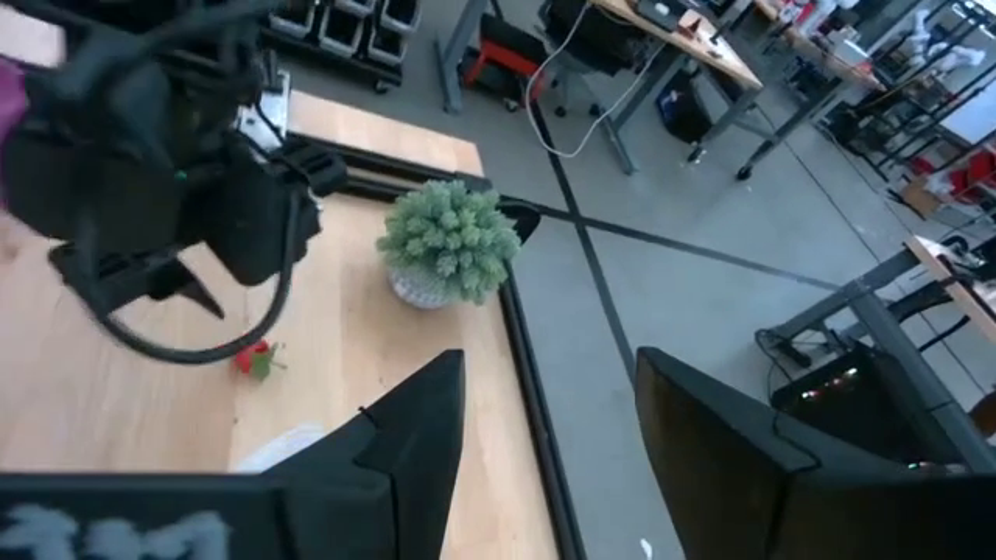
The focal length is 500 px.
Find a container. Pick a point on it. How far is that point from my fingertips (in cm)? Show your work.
Where the fingertips would meet: pixel (548, 368), depth ≈ 10.9 cm
Container: pixel (340, 31), depth ≈ 215.0 cm
Forward = object depth − fingertip depth = 215.0 − 10.9 = 204.1 cm
Right of the fingertips ≈ -70.1 cm
Down from the fingertips ≈ -109.9 cm
Total distance = √(forward² + right² + down²) = √(204.1² + (-70.1)² + (-109.9)²) = 242.2 cm
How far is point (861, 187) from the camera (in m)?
5.077
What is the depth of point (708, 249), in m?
3.000
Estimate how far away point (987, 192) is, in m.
4.334
